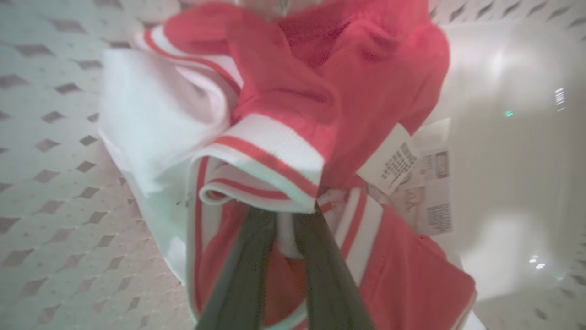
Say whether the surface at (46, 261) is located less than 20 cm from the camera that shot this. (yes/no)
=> yes
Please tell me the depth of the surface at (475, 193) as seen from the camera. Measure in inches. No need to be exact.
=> 6 in
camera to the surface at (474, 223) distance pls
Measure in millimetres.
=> 145 mm
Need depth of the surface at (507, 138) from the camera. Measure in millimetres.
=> 128 mm
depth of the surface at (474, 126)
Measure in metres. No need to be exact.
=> 0.13 m
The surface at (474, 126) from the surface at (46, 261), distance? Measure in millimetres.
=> 235 mm
